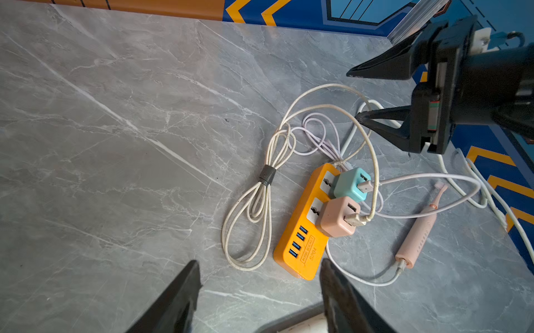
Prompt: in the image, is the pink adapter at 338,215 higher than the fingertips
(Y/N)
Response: Y

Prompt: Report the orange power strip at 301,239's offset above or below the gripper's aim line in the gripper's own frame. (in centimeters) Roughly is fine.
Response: down 10 centimeters

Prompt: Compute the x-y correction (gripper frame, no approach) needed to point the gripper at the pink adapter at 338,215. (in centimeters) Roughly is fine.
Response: right 9 centimeters and down 7 centimeters

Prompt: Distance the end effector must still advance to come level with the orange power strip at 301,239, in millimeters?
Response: 112 millimeters

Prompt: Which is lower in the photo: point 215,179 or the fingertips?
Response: the fingertips

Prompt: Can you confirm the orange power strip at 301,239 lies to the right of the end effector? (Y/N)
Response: Y

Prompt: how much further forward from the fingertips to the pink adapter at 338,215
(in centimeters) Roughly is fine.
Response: 11 centimeters

